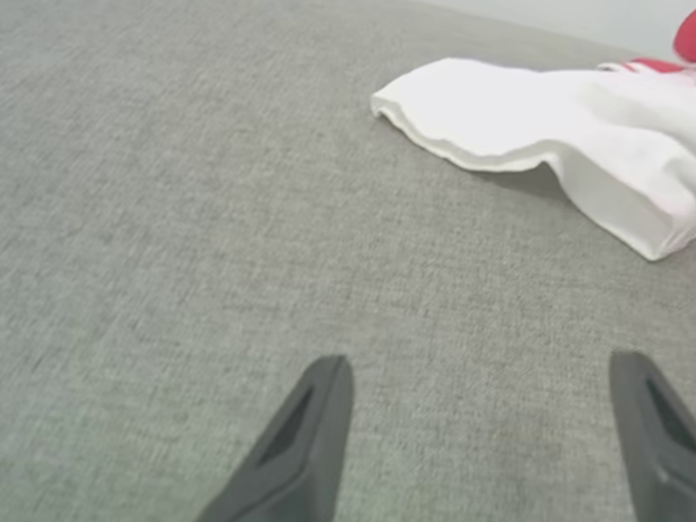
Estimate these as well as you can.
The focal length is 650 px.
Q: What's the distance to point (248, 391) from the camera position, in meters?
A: 0.159 m
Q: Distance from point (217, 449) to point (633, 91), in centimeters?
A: 16.2 cm
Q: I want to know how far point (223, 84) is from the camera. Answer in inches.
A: 10.1 in
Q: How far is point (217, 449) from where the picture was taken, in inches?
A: 5.9 in
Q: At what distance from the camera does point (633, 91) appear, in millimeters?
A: 198 mm
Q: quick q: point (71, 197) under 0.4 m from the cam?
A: Yes
